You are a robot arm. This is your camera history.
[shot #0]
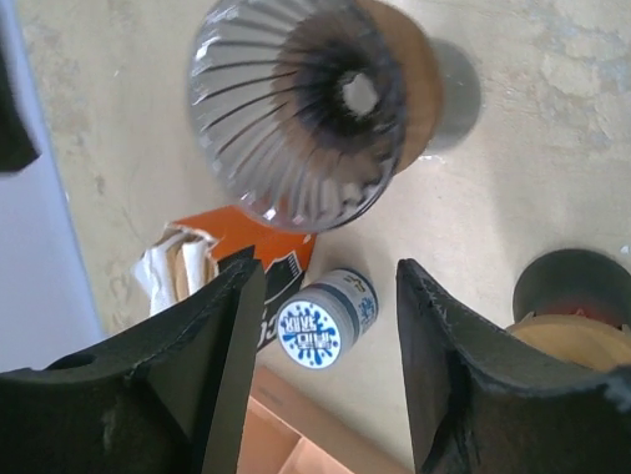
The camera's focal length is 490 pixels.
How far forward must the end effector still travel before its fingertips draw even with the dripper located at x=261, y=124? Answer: 4 inches
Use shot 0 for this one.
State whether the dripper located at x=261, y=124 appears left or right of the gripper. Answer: left
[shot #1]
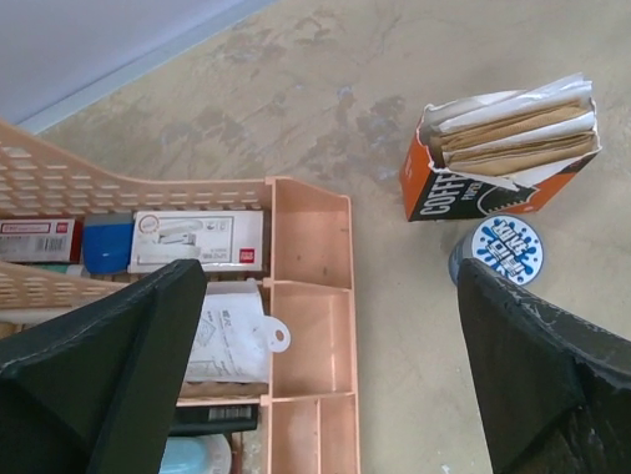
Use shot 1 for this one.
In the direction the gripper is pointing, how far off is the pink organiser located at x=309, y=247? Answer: 7 inches
